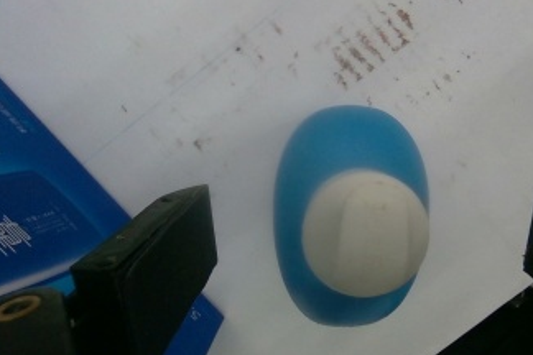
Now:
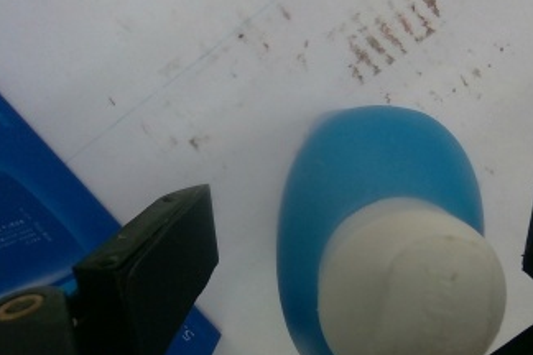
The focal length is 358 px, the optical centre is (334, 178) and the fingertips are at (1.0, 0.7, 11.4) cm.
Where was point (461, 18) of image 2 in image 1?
[432, 30]
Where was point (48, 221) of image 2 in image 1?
[73, 213]
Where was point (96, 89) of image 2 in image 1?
[109, 98]
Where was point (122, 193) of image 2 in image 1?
[134, 190]
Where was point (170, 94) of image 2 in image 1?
[175, 101]
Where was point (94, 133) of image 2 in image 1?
[108, 137]
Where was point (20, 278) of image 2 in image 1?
[54, 260]
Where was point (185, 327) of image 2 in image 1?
[191, 311]
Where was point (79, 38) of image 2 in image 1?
[94, 53]
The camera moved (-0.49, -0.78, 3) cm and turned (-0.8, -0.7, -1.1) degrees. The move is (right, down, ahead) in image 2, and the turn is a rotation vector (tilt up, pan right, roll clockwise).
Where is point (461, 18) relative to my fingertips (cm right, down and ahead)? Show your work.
Same point in image 1: (432, 30)
Lens distortion: small
Without the rotation = (432, 30) rotated by (0.8, 0.7, 1.1) degrees = (440, 26)
Parallax in x = 440 - 461 = -21 px
Pixels from centre = 440 - 334 = 106 px
Depth = (focal length × move right - pixels from centre × move ahead) / parallax = (358 × (-0.49) - 106 × 3) / (-21) = (-175.42 - 318) / (-21) = -493.42 / (-21) = 23.5 cm
Right of the camera = (x - centre x) × depth / focal length = (461 - 334) × 23.5 / 358 = 8.3 cm
Down from the camera = (y - centre y) × depth / focal length = (18 - 178) × 23.5 / 358 = -10.5 cm
From the fingertips = (right, down, depth) - fingertips = (8.3, -10.5, 23.5) - (1.0, 0.7, 11.4) = (7.3, -11.2, 12.1) cm
Between the fingers? no
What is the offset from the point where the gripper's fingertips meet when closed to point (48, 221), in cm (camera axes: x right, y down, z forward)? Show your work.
Same point in image 1: (73, 213)
Lens distortion: small
Without the rotation = (73, 213) rotated by (0.8, 0.7, 1.1) degrees = (79, 203)
Parallax in x = 79 - 48 = 31 px
Pixels from centre = 79 - 334 = -255 px
Depth = (focal length × move right - pixels from centre × move ahead) / parallax = (358 × (-0.49) - (-255) × 3) / 31 = (-175.42 - (-765)) / 31 = 589.58 / 31 = 19.0 cm
Right of the camera = (x - centre x) × depth / focal length = (48 - 334) × 19.0 / 358 = -15.2 cm
Down from the camera = (y - centre y) × depth / focal length = (221 - 178) × 19.0 / 358 = 2.3 cm
From the fingertips = (right, down, depth) - fingertips = (-15.2, 2.3, 19.0) - (1.0, 0.7, 11.4) = (-16.2, 1.6, 7.6) cm
Between the fingers? no
